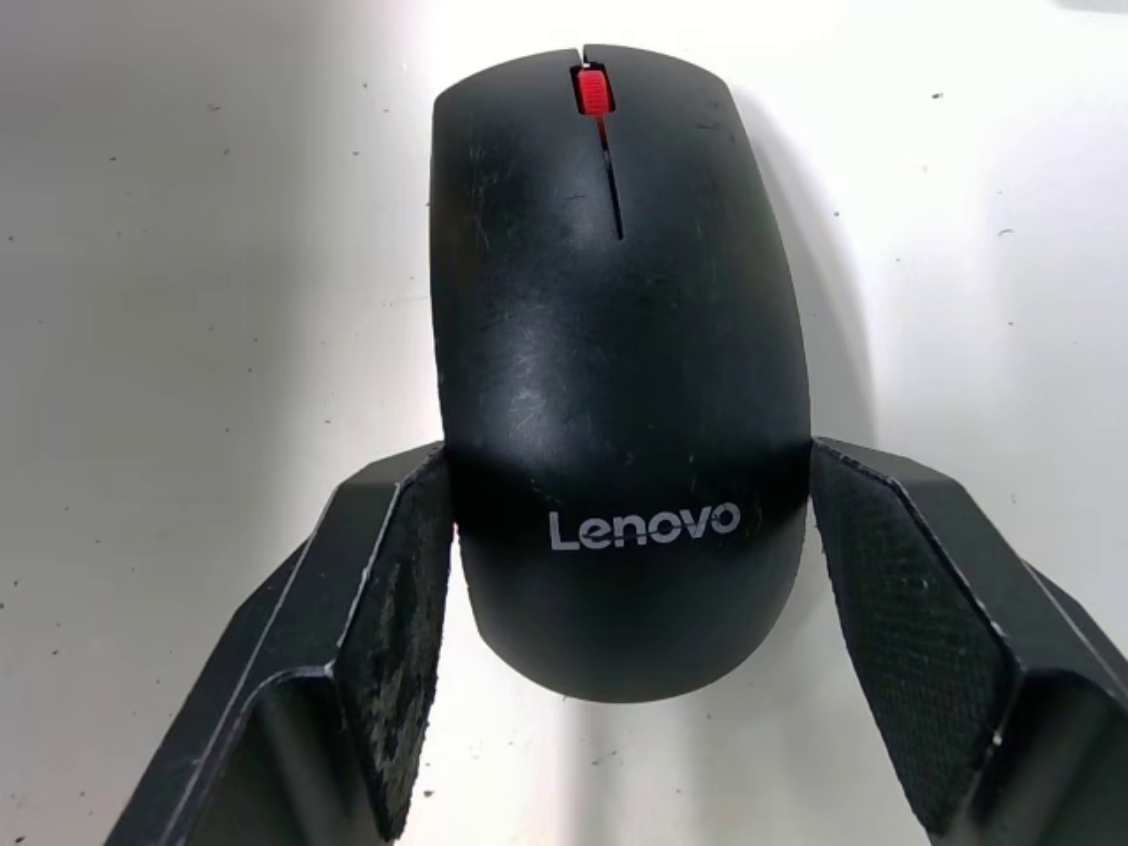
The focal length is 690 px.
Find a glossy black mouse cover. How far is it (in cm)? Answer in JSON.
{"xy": [624, 400], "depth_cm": 8.8}
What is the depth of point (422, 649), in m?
0.08
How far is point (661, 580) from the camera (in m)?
0.09
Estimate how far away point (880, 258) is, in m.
0.14
